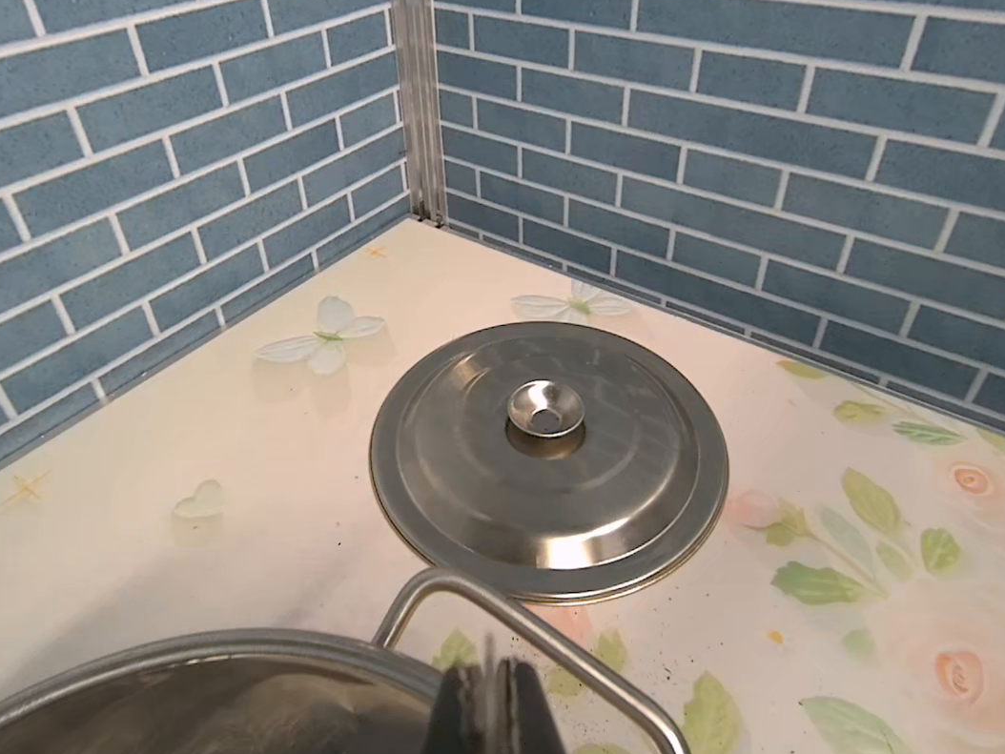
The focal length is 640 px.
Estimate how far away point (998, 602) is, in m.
0.381
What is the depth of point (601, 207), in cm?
66.5
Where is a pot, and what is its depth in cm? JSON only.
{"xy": [125, 720], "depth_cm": 19.6}
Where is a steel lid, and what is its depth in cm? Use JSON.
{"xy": [544, 442], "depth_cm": 46.1}
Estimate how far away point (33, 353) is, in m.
0.496
